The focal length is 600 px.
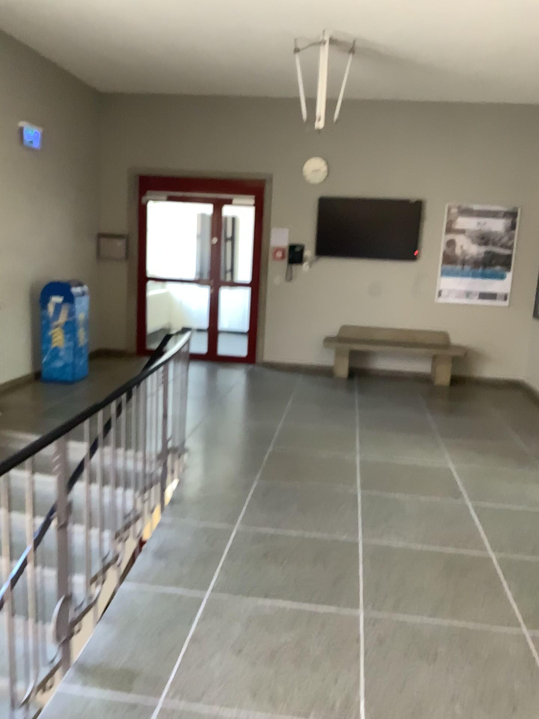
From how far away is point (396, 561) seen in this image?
3.05 meters

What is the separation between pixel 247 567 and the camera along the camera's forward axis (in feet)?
9.64

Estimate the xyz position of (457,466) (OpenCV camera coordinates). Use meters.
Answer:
(1.39, 0.84, 4.42)

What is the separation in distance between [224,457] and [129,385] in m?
1.53

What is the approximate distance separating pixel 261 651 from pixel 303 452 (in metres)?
2.35

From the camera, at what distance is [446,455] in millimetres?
4660

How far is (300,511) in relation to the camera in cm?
359

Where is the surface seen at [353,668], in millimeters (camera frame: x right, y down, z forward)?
(319, 1186, 2256)

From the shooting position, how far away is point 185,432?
493cm

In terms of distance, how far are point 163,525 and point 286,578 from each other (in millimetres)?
857

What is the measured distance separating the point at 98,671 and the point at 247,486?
1.85m

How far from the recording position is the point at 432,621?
257 centimetres

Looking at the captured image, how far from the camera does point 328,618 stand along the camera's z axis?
2.56 meters

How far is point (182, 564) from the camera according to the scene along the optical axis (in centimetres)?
294

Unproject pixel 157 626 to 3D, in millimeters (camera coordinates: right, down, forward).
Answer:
(-453, 1118, 2453)

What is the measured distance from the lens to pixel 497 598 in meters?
2.77
